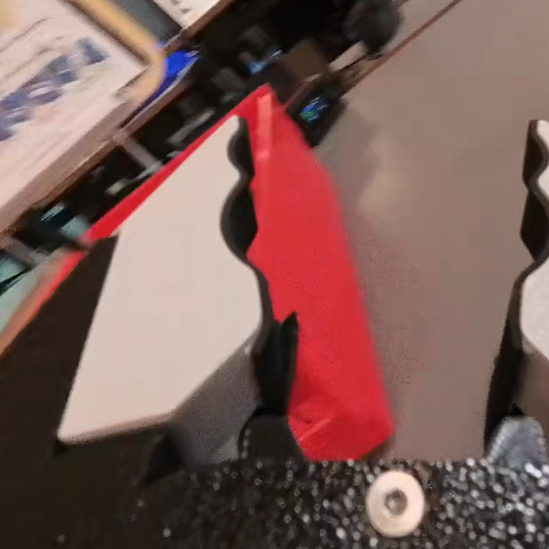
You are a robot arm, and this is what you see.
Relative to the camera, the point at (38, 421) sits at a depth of 7.4 cm.
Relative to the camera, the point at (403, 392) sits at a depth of 23.8 cm.
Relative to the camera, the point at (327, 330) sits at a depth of 22.3 cm.
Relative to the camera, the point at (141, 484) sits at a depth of 6.6 cm.
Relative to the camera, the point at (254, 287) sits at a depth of 8.3 cm.
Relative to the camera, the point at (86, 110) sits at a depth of 52.0 cm.
